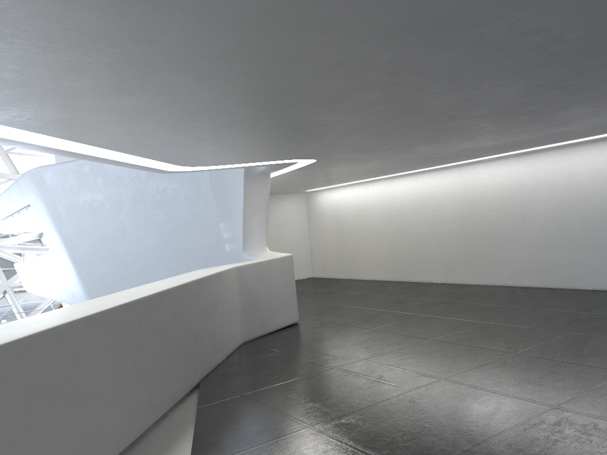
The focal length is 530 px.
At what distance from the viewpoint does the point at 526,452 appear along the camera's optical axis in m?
5.13

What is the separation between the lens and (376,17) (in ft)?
12.7

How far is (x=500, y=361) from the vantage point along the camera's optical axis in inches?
323

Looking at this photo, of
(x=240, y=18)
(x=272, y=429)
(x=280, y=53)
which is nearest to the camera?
(x=240, y=18)

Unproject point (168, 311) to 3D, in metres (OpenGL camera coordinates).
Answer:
(-1.99, -1.24, -7.76)

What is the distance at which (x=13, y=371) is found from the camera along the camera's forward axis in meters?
4.54

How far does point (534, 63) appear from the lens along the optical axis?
226 inches

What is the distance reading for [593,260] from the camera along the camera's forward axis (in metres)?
13.7

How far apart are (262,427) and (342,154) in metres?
6.63

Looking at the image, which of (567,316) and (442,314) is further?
(442,314)

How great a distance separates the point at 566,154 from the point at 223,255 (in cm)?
1044

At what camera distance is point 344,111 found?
7.08 m

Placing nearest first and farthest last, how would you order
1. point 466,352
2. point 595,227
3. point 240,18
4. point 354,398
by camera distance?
point 240,18
point 354,398
point 466,352
point 595,227

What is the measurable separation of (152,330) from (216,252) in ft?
32.7

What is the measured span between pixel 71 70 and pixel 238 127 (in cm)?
314

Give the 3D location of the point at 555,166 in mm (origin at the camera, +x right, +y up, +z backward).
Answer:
(6870, 1671, -14318)

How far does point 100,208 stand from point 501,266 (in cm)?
1424

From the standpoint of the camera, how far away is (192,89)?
5.06 metres

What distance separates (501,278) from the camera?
15963mm

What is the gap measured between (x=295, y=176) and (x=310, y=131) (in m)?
7.54

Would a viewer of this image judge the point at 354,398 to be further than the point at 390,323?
No

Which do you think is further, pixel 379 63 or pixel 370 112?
pixel 370 112

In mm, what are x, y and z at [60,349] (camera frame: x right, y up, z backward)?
(-2399, -1204, -5196)
